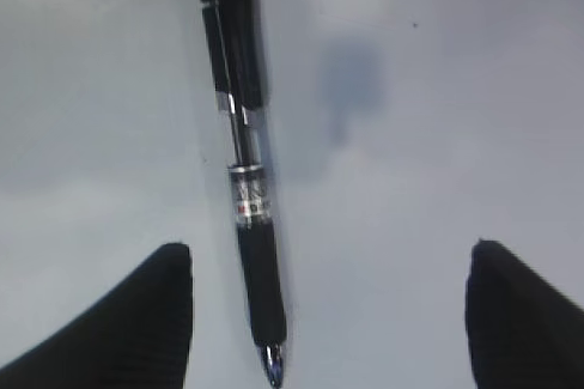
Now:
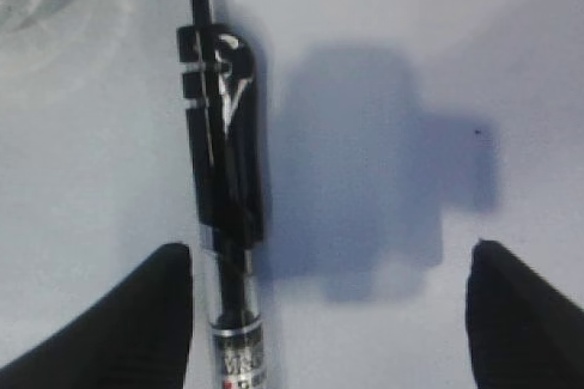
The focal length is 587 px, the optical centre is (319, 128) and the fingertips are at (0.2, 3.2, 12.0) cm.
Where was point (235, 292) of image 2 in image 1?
[243, 138]
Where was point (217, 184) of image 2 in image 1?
[227, 61]
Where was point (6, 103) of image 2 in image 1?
[71, 12]
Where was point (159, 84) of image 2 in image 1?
out of view
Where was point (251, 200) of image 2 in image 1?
[252, 77]
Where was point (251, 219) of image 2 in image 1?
[253, 90]
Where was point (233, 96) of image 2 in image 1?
out of view
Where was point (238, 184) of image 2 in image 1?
[242, 65]
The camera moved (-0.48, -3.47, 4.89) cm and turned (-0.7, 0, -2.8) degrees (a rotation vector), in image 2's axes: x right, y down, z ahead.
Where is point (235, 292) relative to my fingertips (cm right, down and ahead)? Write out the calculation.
Same point in image 1: (243, 138)
Lens distortion: small
With the camera's turn undone = (243, 138) rotated by (0.7, 0, 2.8) degrees = (243, 127)
Shift in y = 127 − 292 = -165 px
Pixels from centre = 127 − 128 = -1 px
Depth = (focal length × move down − pixels from centre × move ahead) / shift = (587 × (-3.47) − (-1) × 4.89) / (-165) = (-2036.89 − (-4.89)) / (-165) = -2032 / (-165) = 12.3 cm
Right of the camera = (x − centre x) × depth / focal length = (235 − 319) × 12.3 / 587 = -1.8 cm
Down from the camera = (y − centre y) × depth / focal length = (292 − 128) × 12.3 / 587 = 3.4 cm
Offset = (right, down, depth) − fingertips = (-1.8, 3.4, 12.3) − (0.2, 3.2, 12.0) = (-2.0, 0.2, 0.3) cm
Between the fingers? maybe
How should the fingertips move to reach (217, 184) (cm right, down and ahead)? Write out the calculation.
Same point in image 1: (227, 61)
Lens distortion: small
With the camera's turn undone = (227, 61) rotated by (0.7, 0, 2.8) degrees = (230, 49)
Shift in y = 49 − 184 = -135 px
Pixels from centre = 49 − 128 = -79 px
Depth = (focal length × move down − pixels from centre × move ahead) / shift = (587 × (-3.47) − (-79) × 4.89) / (-135) = (-2036.89 − (-386.31)) / (-135) = -1650.58 / (-135) = 12.2 cm
Right of the camera = (x − centre x) × depth / focal length = (217 − 319) × 12.2 / 587 = -2.1 cm
Down from the camera = (y − centre y) × depth / focal length = (184 − 128) × 12.2 / 587 = 1.2 cm
Offset = (right, down, depth) − fingertips = (-2.1, 1.2, 12.2) − (0.2, 3.2, 12.0) = (-2.3, -2.0, 0.2) cm
Between the fingers? no
